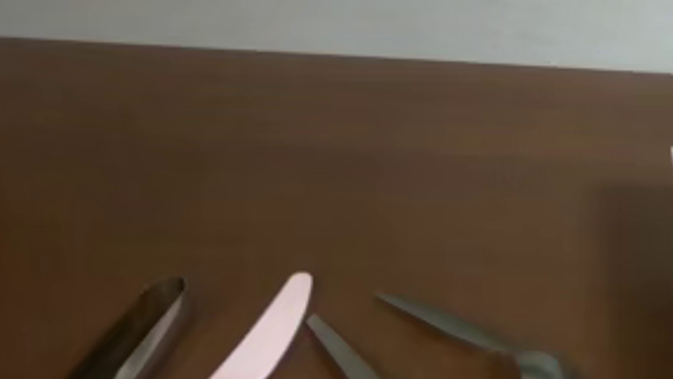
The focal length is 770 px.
The straight-line distance between the surface at <375, 262> and the surface at <340, 288> is 2.6 cm.
Weighing the surface at <669, 57> against the surface at <615, 147> for camera distance, the nearer is the surface at <615, 147>.
In camera coordinates, the surface at <147, 189> has a depth of 48.6 cm.
Measured in 3D, the distance from the surface at <147, 189> to the surface at <669, 57> is 39.4 cm.
